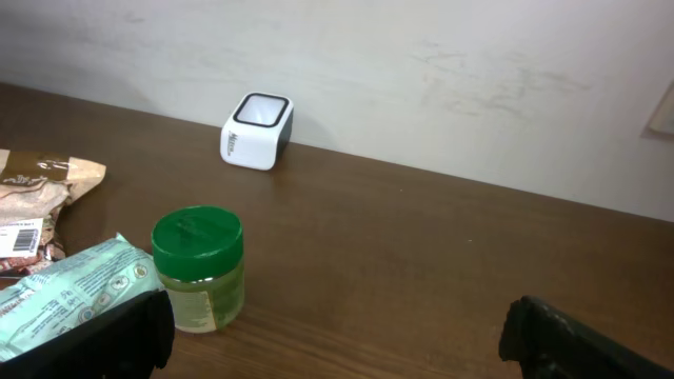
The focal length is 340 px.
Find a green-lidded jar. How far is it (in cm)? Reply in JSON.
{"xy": [197, 233], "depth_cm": 25.8}
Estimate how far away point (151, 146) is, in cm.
56.9
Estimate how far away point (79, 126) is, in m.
0.60
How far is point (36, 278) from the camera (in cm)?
25.6
